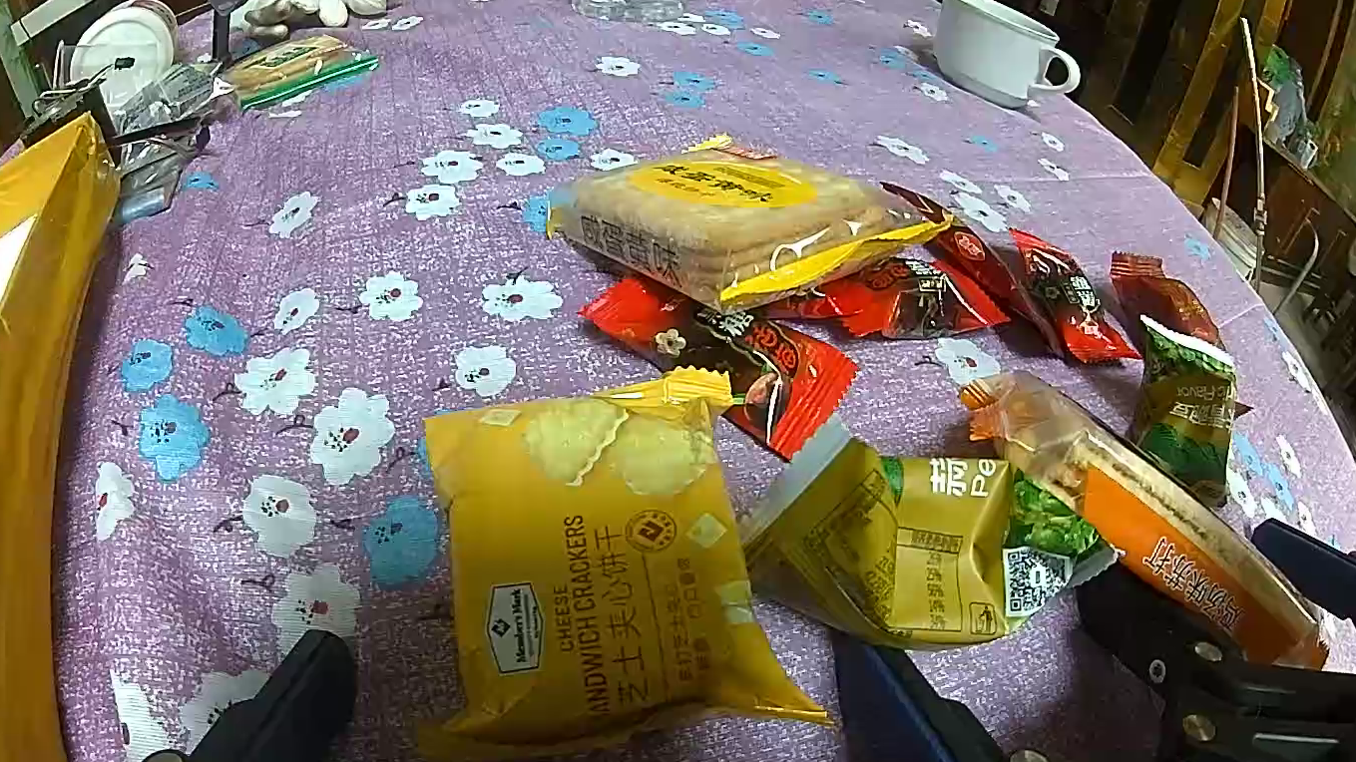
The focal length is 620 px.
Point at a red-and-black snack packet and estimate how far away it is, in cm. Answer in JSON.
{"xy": [788, 378], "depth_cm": 14.0}
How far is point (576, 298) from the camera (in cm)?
16.7
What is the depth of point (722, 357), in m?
0.142
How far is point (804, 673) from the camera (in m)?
0.111
